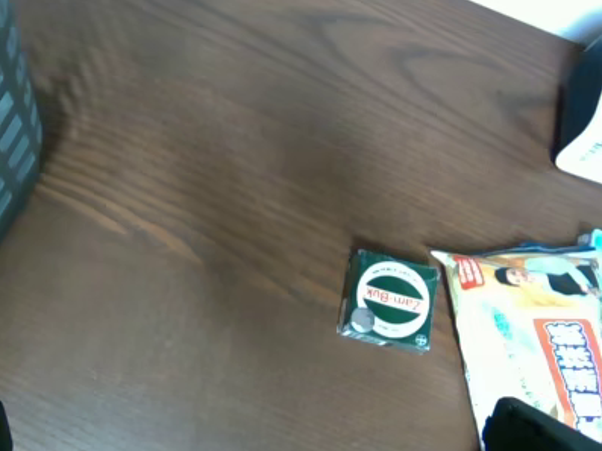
Looking down the gripper's axis, the fingertips are behind the green packet by 0.242 m.
For the fingers to line up with the green packet, the hand should shift 0.106 m right.
